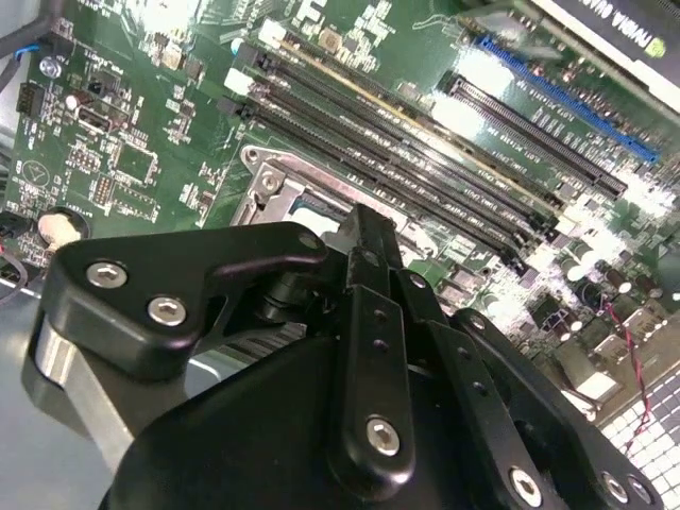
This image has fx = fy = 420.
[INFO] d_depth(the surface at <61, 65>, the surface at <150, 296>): 10.2 cm.
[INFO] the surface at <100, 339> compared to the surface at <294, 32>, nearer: The surface at <100, 339>.
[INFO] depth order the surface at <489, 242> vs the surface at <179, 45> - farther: The surface at <489, 242>.
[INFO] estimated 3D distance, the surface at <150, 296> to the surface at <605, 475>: 9.0 cm.
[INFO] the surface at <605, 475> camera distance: 8.0 cm.
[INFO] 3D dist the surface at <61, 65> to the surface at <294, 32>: 9.9 cm.
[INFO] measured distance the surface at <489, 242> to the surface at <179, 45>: 16.1 cm.
